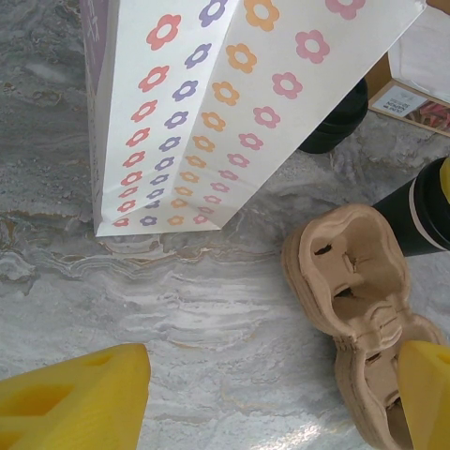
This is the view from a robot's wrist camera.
> After a top-bottom mirror of this image, would the cup sit in the right or left half?
right
> Does moving the cup to the image centre require decreasing its x-coordinate?
yes
